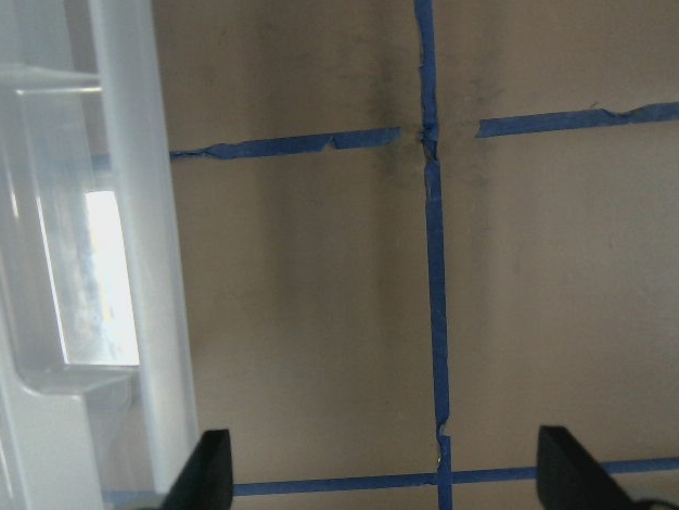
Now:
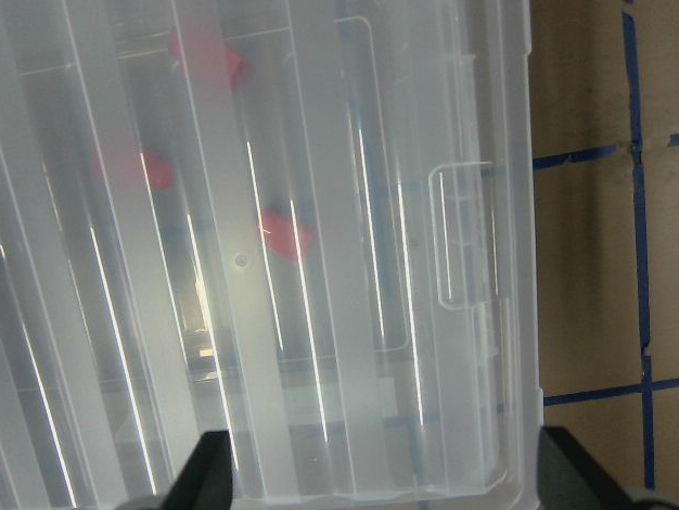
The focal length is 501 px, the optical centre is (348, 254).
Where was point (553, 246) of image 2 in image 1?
[310, 271]
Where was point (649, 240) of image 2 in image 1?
[447, 274]
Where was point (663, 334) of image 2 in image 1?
[467, 409]
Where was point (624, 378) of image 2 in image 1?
[410, 464]
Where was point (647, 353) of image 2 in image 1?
[444, 432]
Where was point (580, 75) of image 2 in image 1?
[346, 14]
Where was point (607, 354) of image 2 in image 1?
[390, 429]
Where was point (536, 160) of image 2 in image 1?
[283, 140]
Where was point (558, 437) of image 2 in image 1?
on the gripper
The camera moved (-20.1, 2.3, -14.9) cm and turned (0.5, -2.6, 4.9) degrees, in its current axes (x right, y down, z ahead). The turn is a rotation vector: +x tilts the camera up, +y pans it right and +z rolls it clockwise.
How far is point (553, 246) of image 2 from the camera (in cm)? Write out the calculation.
Match in image 1: (310, 271)
Lens distortion: small
Without the rotation = (310, 271) rotated by (-0.5, 2.6, -4.9) degrees = (335, 278)
Disparity in x = 335 - 553 = -218 px
Pixels from centre = 335 - 348 = -13 px
Depth = (focal length * move right - pixels from centre * move ahead) / disparity = (501 * (-20.1) - (-13) * (-14.9)) / (-218) = (-10070.1 - 193.7) / (-218) = -10263.8 / (-218) = 47.1 cm
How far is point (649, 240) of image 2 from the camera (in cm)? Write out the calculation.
Match in image 1: (447, 274)
Lens distortion: small
Without the rotation = (447, 274) rotated by (-0.5, 2.6, -4.9) degrees = (472, 269)
Disparity in x = 472 - 649 = -177 px
Pixels from centre = 472 - 348 = 124 px
Depth = (focal length * move right - pixels from centre * move ahead) / disparity = (501 * (-20.1) - 124 * (-14.9)) / (-177) = (-10070.1 - (-1847.6)) / (-177) = -8222.5 / (-177) = 46.5 cm
